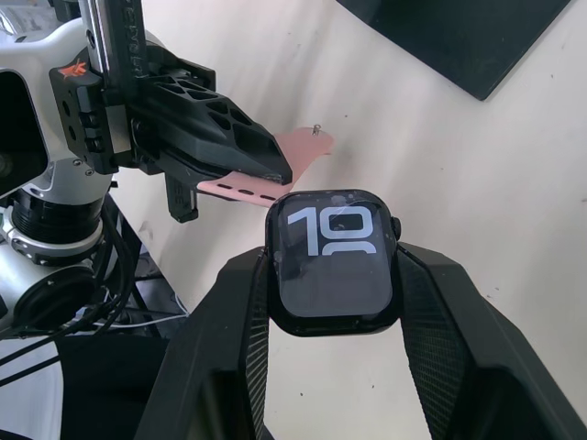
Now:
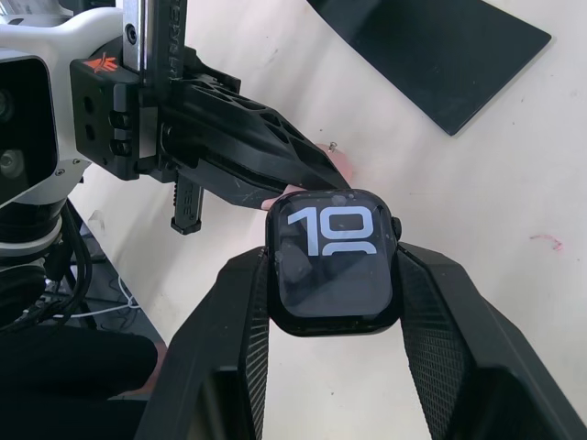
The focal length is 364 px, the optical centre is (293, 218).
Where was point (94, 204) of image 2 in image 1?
[140, 214]
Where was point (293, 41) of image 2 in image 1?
[315, 33]
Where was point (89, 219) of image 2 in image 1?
[139, 230]
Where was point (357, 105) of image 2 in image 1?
[379, 85]
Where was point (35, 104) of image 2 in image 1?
moved
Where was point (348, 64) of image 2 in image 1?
[370, 46]
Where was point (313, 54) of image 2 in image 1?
[334, 42]
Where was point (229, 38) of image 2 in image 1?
[256, 41]
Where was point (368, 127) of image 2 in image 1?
[391, 106]
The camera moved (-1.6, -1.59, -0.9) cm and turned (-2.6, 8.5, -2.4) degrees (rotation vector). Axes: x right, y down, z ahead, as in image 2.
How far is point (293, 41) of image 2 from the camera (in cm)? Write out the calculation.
Match in image 1: (315, 33)
Lens distortion: small
Corrected for the turn = (315, 33) rotated by (2.6, -8.5, 2.4) degrees = (269, 12)
Shift in y = 12 - 41 = -29 px
Pixels from centre = 12 - 218 = -206 px
Depth = (focal length · move down - pixels from centre · move ahead) / shift = (364 · (-1.59) - (-206) · (-0.9)) / (-29) = (-578.76 - 185.4) / (-29) = -764.16 / (-29) = 26.4 cm
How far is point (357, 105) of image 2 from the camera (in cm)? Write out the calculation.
Match in image 1: (379, 85)
Lens distortion: small
Corrected for the turn = (379, 85) rotated by (2.6, -8.5, 2.4) degrees = (330, 72)
Shift in y = 72 - 105 = -33 px
Pixels from centre = 72 - 218 = -146 px
Depth = (focal length · move down - pixels from centre · move ahead) / shift = (364 · (-1.59) - (-146) · (-0.9)) / (-33) = (-578.76 - 131.4) / (-33) = -710.16 / (-33) = 21.5 cm
